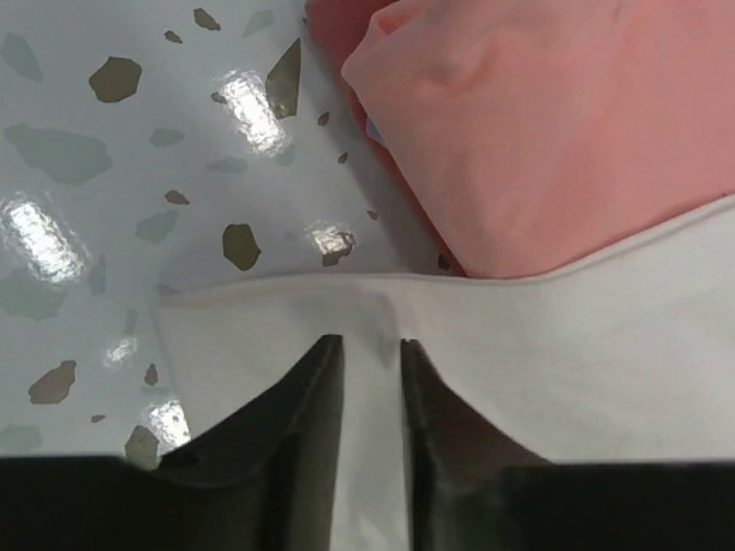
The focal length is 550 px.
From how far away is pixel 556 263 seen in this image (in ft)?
0.565

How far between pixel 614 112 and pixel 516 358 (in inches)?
3.41

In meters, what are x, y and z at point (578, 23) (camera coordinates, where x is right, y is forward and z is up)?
(0.061, 0.153, 0.073)

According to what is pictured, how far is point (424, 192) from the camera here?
17.3cm

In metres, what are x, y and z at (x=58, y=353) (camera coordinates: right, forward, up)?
(-0.117, 0.216, -0.030)

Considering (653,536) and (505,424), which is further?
(505,424)

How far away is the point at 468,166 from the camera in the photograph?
6.26 inches

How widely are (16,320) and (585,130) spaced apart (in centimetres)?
21.2

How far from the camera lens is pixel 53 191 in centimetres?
20.6

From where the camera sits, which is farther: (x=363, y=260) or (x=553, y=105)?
(x=363, y=260)

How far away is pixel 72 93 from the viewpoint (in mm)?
203

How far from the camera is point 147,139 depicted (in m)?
0.210

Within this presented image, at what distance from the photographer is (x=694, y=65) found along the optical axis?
6.88 inches

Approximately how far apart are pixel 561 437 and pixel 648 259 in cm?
7.3

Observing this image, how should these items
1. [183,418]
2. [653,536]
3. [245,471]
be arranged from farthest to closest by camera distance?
[183,418] > [245,471] > [653,536]

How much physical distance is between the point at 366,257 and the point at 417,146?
8.2cm

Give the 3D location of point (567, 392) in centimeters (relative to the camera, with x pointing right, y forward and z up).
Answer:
(7.0, 19.0, -4.1)

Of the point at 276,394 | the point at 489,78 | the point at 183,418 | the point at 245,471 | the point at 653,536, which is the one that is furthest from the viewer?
the point at 183,418

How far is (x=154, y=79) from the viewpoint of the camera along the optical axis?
0.681 feet

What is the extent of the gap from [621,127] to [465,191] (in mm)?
58

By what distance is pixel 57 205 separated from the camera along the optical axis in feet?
0.680

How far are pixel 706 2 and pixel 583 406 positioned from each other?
142 millimetres

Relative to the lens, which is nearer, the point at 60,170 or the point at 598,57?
the point at 598,57
